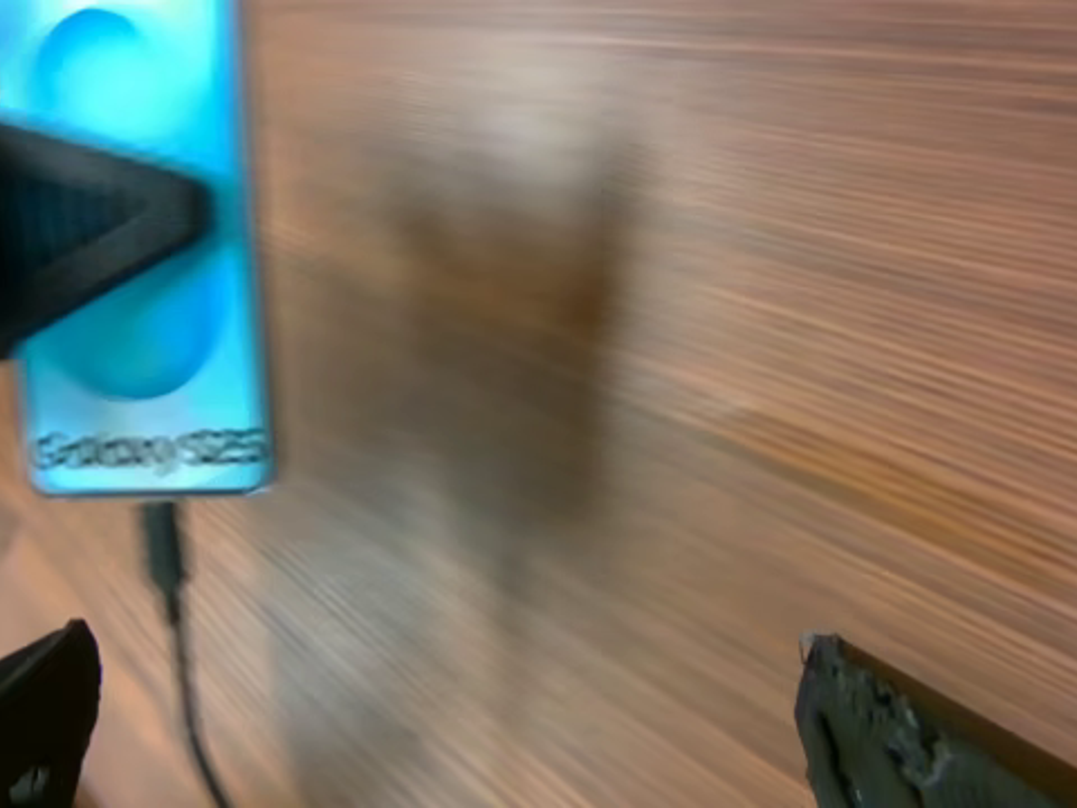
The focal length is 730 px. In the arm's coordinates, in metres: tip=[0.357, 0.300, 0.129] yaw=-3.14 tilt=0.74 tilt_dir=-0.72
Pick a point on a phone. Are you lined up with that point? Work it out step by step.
Phone: pixel (115, 75)
Where the gripper would land, going straight down: (723, 540)
Offset right in the picture ~ -0.105 m
Offset up in the picture ~ 0.112 m
Picture right, in the arm's axes = (cos(yaw), sin(yaw)) = (cos(-3.14), sin(-3.14)) = (-1.000, -0.002)
Picture up, in the arm's axes = (-sin(yaw), cos(yaw)) = (0.002, -1.000)
Move = offset right * picture right + offset up * picture up = -0.105 * (-1.000, -0.002) + 0.112 * (0.002, -1.000) = (0.105, -0.112) m
New position = tip + move = (0.357, 0.300) + (0.105, -0.112) = (0.462, 0.188) m
Distance to move = sqrt(0.105**2 + (-0.112)**2) = 0.154 m
Lined up (within 0.02 m)? 0.154 >= 0.02, so no
